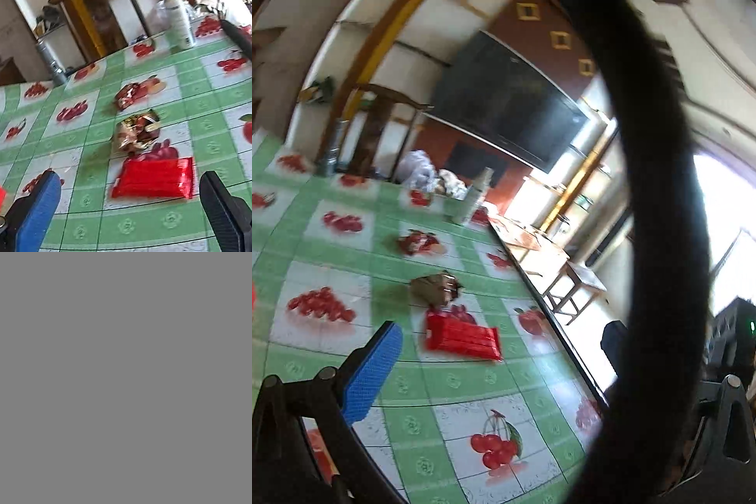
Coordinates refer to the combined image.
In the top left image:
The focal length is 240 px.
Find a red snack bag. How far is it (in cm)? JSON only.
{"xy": [133, 93], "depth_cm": 48.2}
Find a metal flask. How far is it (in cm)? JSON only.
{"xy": [51, 62], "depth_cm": 70.6}
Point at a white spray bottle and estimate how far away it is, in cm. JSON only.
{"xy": [177, 19], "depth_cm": 54.3}
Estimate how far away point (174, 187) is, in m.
0.281
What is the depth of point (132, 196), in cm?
31.2
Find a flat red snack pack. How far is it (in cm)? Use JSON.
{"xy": [155, 182], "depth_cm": 29.8}
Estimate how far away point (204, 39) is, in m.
0.588
